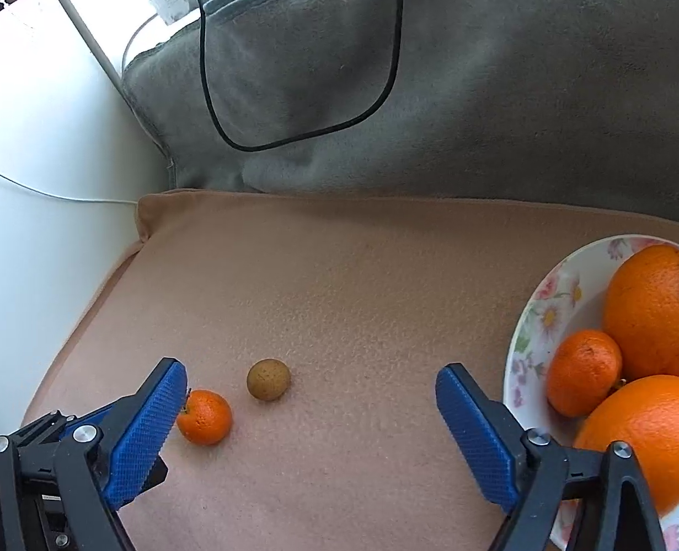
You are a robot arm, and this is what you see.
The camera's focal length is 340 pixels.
Seen from the camera, point <580, 210> lies at a depth of 191 mm.
Going straight from point <423, 478> to point <101, 279> covers 412 mm.
The camera is separated from point <475, 235> by 222 mm.
The segment joining point <372, 217> and point <400, 395> has a length of 144 mm.
From the viewpoint of this photo, point <423, 478> is 146 mm away.
The estimated distance from point <54, 409> to point <475, 235> is 441 mm.
Of point <372, 217> and point <101, 279>, nearest the camera position is point <372, 217>.
The estimated depth of point <400, 395> from the camera is 179 mm.
